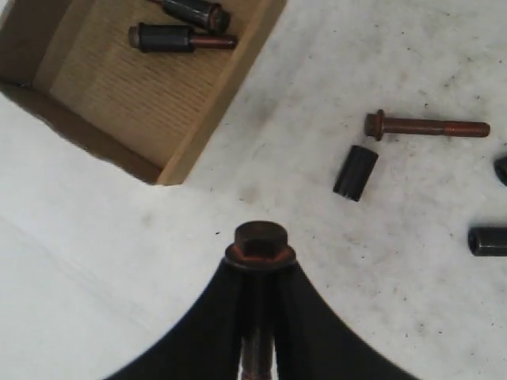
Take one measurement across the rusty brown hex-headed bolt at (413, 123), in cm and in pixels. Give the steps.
True span: about 6.7 cm
Edges: (364, 125), (476, 122)
Span in the image = sqrt((476 - 364)^2 + (125 - 122)^2) = 112 px
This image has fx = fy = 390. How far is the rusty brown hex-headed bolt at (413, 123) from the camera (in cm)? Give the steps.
Distance from the camera = focal length * true span / span in the image = 390 * 6.7 / 112 = 23.3 cm
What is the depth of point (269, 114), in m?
0.27
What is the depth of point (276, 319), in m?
0.10
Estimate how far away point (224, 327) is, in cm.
7.8
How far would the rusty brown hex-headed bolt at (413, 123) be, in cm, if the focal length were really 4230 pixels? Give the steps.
Distance from the camera = focal length * true span / span in the image = 4230 * 6.7 / 112 = 253.0 cm
